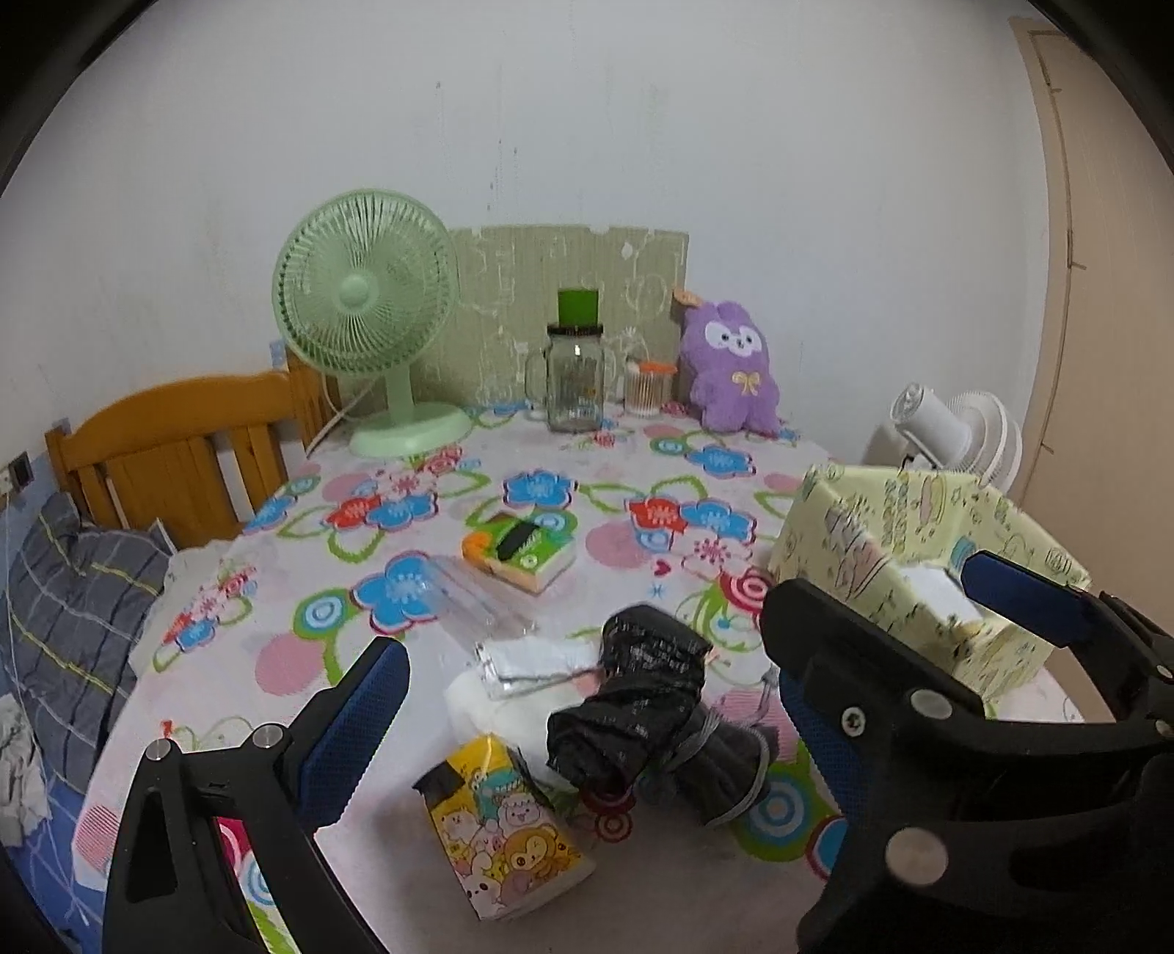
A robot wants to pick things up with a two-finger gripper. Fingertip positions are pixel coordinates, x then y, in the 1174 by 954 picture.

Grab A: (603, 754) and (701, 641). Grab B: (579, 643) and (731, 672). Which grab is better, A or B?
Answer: B

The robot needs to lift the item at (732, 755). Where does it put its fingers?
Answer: [[574, 678], [750, 705]]

